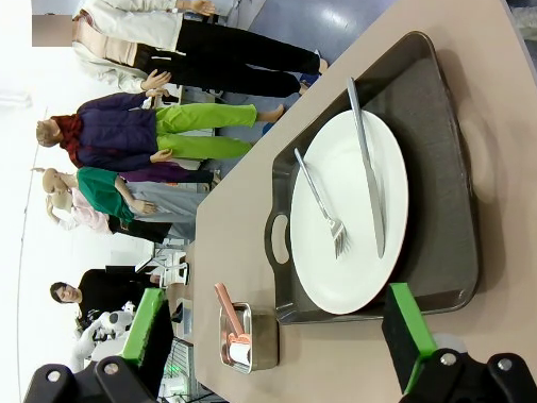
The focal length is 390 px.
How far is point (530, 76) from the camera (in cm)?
27.6
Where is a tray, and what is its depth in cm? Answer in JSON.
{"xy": [404, 89], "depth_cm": 42.4}
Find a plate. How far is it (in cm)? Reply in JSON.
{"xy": [340, 284], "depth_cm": 47.0}
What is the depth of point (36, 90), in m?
3.810
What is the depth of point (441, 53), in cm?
37.7
